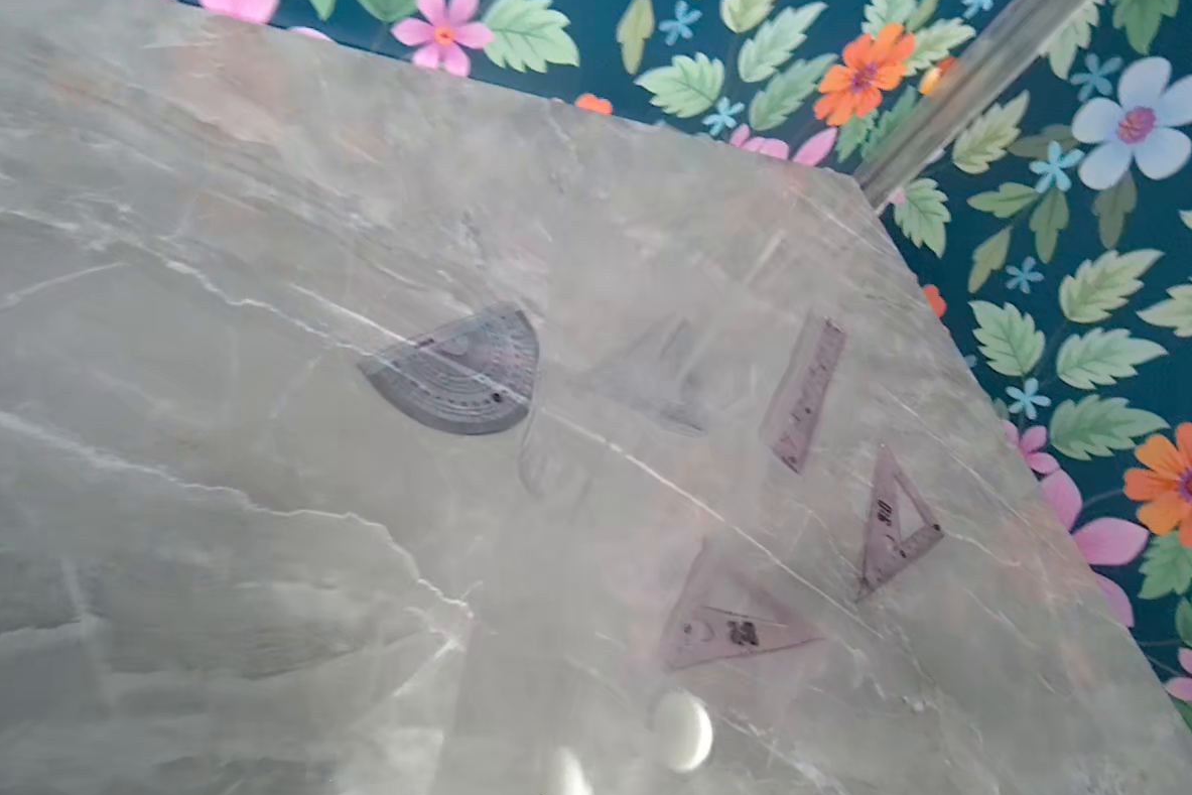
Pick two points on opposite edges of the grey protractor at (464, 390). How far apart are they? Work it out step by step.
Actual span ≈ 5.5 cm
Edges: (439, 328), (482, 434)
Span in pixels = √((482 − 439)² + (434 − 328)²) = 114 px
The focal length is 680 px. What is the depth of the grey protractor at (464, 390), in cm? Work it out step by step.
Distance = focal length × actual span / span in pixels = 680 × 5.5 / 114 = 32.8 cm
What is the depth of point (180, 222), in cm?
29.1
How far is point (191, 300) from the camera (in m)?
0.28
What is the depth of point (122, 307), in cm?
26.1
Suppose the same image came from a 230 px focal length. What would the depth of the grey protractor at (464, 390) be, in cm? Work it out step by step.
Distance = focal length × actual span / span in pixels = 230 × 5.5 / 114 = 11.1 cm
